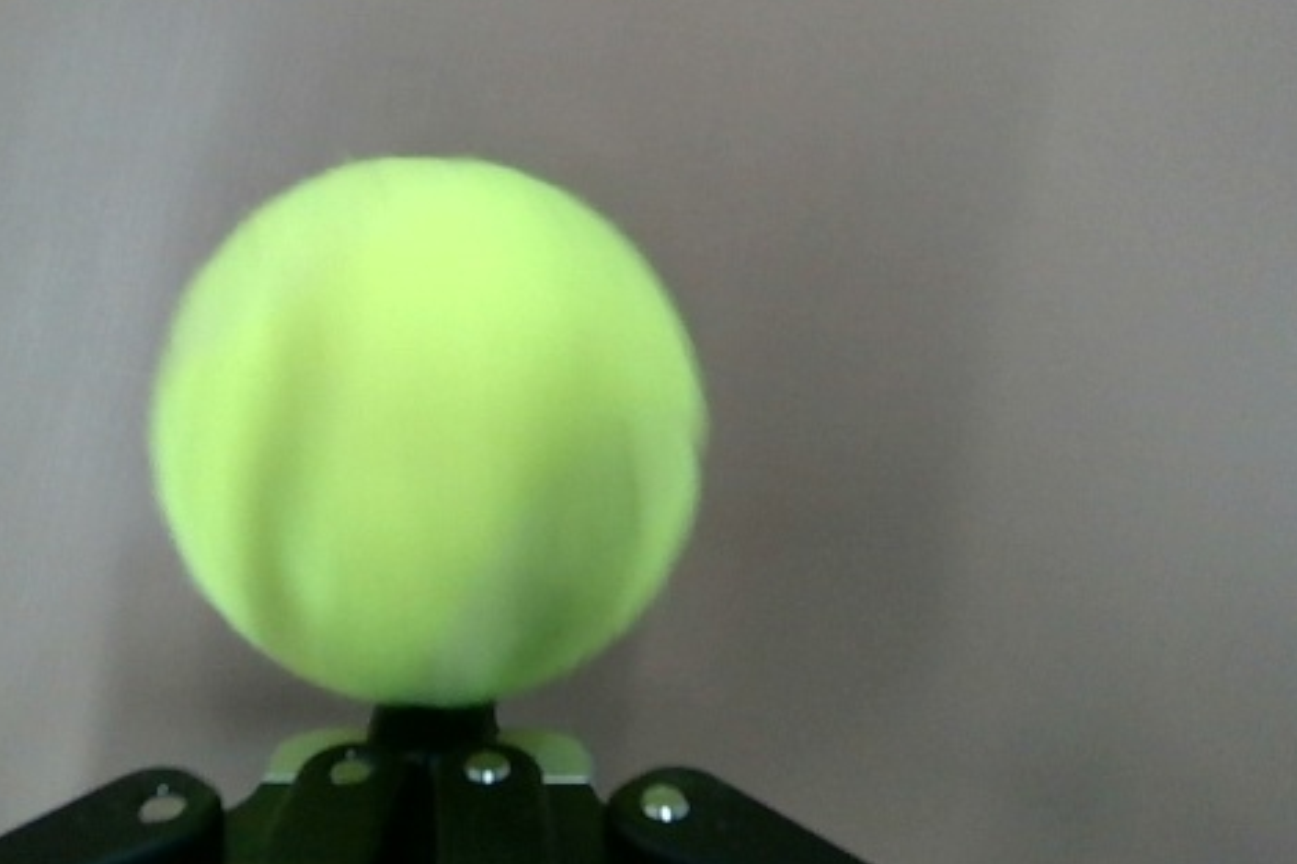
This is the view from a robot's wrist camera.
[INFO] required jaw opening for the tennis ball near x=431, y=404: 3.0 inches.
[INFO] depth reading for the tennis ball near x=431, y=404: 5.4 inches.
